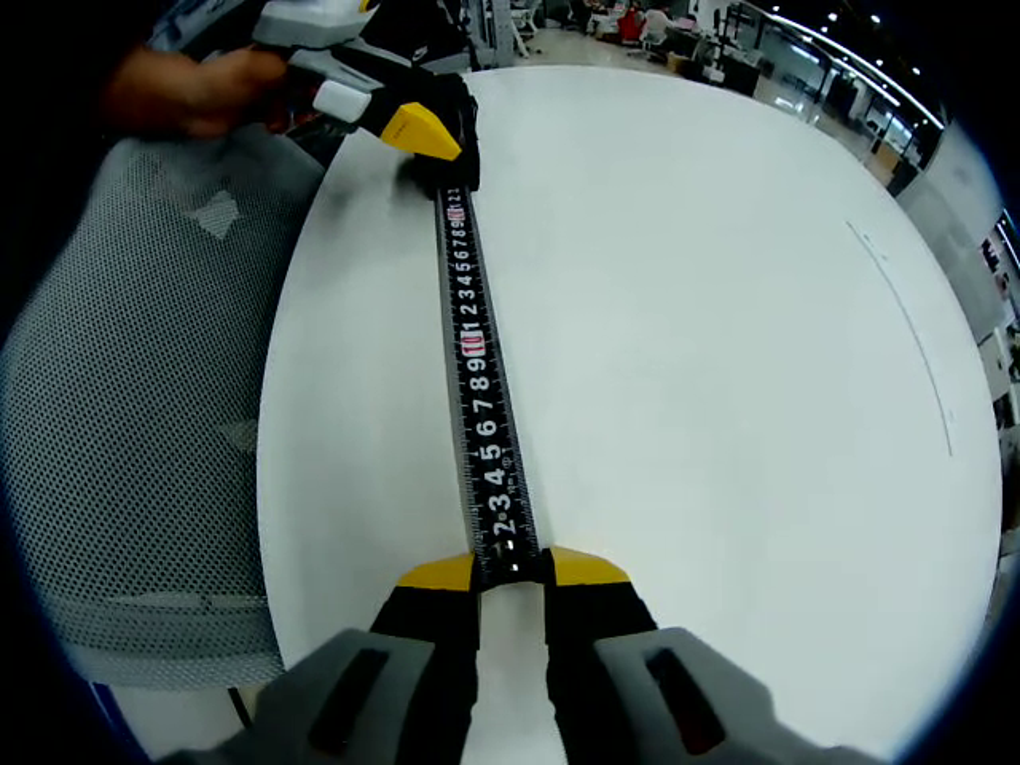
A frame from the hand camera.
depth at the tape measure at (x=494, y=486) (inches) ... 4.9
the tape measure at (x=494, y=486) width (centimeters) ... 2.3
